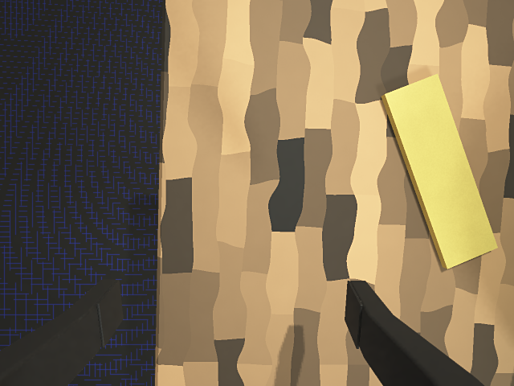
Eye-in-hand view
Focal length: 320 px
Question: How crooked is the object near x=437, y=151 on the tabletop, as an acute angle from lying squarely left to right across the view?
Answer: approx. 69°

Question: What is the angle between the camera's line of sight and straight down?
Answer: approx. 5°

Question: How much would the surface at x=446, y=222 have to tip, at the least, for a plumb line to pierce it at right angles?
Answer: approx. 0°

